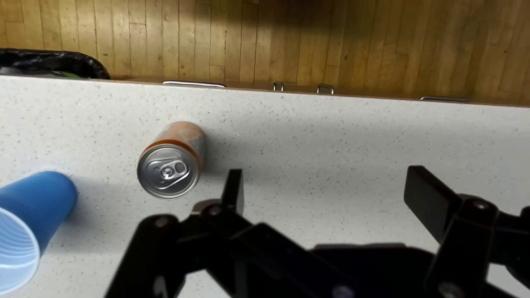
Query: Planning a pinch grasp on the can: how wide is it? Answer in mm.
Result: A gripper closing on the can needs an opening of about 52 mm.
